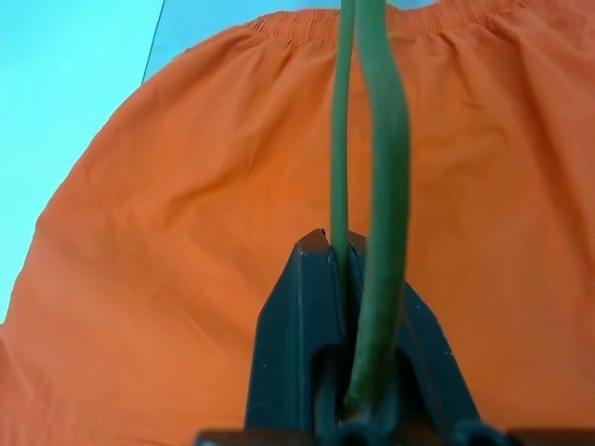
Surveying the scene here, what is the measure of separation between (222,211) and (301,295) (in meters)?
0.179

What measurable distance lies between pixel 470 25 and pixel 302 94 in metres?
0.113

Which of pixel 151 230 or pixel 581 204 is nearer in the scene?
pixel 581 204

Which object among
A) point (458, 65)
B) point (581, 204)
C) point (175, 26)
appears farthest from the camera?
point (175, 26)

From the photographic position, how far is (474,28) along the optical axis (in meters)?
0.224

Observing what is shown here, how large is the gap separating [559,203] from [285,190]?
145 millimetres

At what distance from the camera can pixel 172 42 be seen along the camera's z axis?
0.320 meters

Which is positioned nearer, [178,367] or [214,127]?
[178,367]

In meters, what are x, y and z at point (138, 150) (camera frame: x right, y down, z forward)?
(-0.115, -0.054, 0.271)

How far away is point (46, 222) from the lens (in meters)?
0.271

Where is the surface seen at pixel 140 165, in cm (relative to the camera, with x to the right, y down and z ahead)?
(-11.1, -4.1, 26.5)

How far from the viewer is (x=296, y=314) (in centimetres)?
6.4

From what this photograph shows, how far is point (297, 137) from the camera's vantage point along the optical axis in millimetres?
233

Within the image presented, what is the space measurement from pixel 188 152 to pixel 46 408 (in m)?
0.184

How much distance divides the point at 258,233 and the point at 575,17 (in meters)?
0.220

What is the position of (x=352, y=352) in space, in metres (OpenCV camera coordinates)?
(0.011, 0.023, 0.066)

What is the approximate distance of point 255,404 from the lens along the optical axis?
55 mm

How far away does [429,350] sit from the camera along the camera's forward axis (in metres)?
0.061

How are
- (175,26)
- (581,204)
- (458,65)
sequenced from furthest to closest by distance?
(175,26) → (458,65) → (581,204)

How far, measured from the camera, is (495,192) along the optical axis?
0.190 m

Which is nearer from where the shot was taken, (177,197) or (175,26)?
(177,197)

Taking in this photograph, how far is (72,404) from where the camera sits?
0.218 m

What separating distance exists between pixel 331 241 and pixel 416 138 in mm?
153
